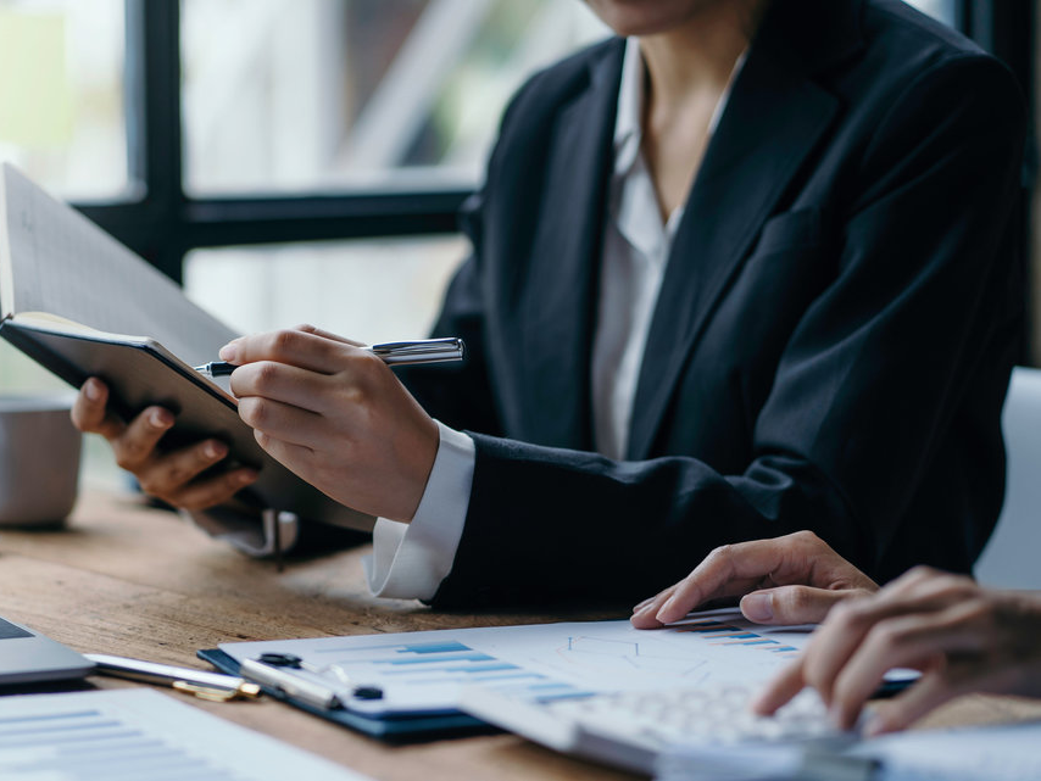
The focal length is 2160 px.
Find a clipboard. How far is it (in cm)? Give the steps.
Pixel: (372, 720)
Edge pixels: (196, 653), (499, 731)
Apparent size = sqrt((499 - 196)^2 + (731 - 653)^2) = 313 px
Physical size: about 17.2 cm
Distance = focal length * physical size / apparent size = 2160 * 17.2 / 313 = 118.7 cm
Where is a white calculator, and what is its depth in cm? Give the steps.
Pixel: (656, 721)
Edge pixels: (462, 708), (856, 735)
Apparent size = sqrt((856 - 462)^2 + (735 - 708)^2) = 395 px
Physical size: about 20.6 cm
Distance = focal length * physical size / apparent size = 2160 * 20.6 / 395 = 112.6 cm
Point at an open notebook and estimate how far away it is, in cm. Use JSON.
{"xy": [124, 334], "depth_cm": 155.1}
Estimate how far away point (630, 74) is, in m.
1.923
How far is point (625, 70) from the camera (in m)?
1.935
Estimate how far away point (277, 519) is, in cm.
163.8
